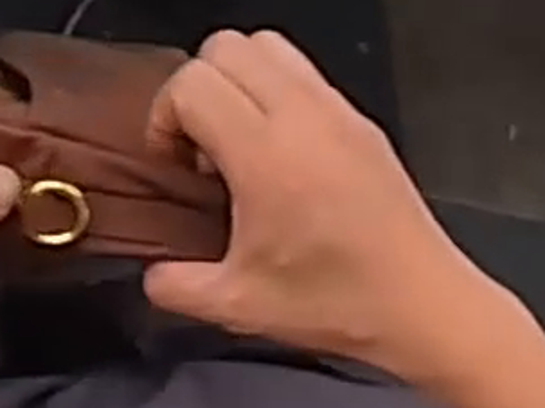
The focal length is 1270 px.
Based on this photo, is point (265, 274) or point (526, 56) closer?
point (265, 274)

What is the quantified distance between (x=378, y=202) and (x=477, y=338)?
0.057 meters

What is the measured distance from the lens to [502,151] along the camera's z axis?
1090mm

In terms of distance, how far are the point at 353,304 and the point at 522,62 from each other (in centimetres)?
61.0

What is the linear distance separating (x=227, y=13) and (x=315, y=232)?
99.0 centimetres

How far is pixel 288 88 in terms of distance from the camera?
44.7 cm

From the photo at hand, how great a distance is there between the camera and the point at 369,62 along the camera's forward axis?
1381 millimetres

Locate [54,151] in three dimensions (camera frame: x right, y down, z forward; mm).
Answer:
(-75, -18, 433)

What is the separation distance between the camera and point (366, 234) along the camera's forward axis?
16.81 inches

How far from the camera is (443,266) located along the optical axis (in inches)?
17.29

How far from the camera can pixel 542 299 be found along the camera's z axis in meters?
1.690

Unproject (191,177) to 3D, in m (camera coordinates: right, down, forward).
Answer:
(-0.028, -0.009, 0.443)

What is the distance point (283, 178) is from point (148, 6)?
992 millimetres

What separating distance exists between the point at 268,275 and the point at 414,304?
0.051m

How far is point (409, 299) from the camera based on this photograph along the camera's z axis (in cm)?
42.8

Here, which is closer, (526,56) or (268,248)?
(268,248)

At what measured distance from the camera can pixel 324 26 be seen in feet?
4.533

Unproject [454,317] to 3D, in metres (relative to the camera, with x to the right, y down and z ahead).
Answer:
(0.061, 0.038, 0.431)

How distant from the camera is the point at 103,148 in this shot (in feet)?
1.438

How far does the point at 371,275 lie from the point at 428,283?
0.82 inches
